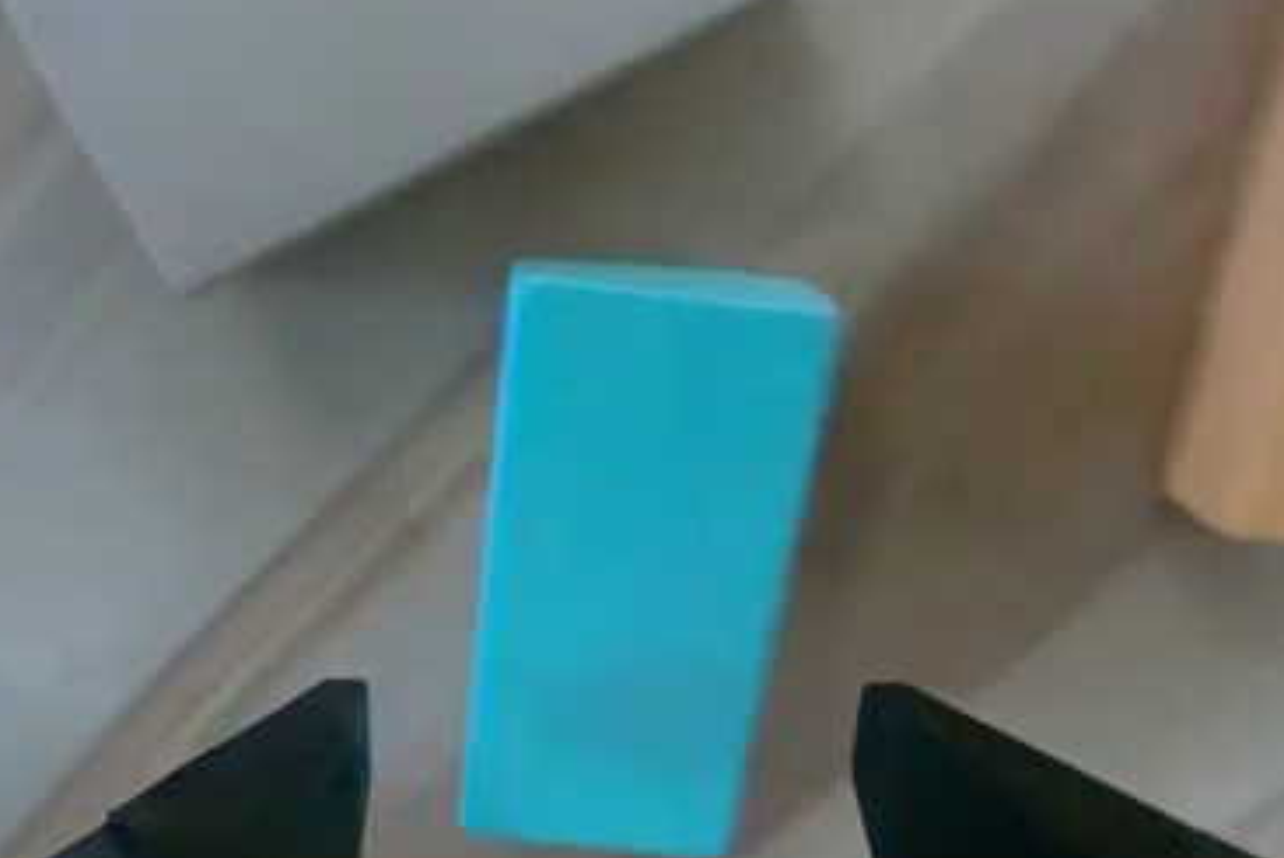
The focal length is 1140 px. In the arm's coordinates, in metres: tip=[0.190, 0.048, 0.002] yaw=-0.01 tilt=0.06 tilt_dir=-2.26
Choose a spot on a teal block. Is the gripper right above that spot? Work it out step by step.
Teal block: at (648, 558)
Where the gripper would land: (634, 741)
Offset right in the picture ~ 0.000 m
Offset up in the picture ~ 0.021 m
Picture right, in the arm's axes = (cos(yaw), sin(yaw)) = (cos(-0.01), sin(-0.01)) = (1.000, -0.010)
Picture up, in the arm's axes = (-sin(yaw), cos(yaw)) = (0.010, 1.000)
Move = offset right * picture right + offset up * picture up = 0.000 * (1.000, -0.010) + 0.021 * (0.010, 1.000) = (0.000, 0.021) m
New position = tip + move = (0.190, 0.048) + (0.000, 0.021) = (0.190, 0.069) m
Length of the move = sqrt(0.000**2 + 0.021**2) = 0.021 m
Lined up (within 0.02 m)? 0.021 >= 0.02, so no
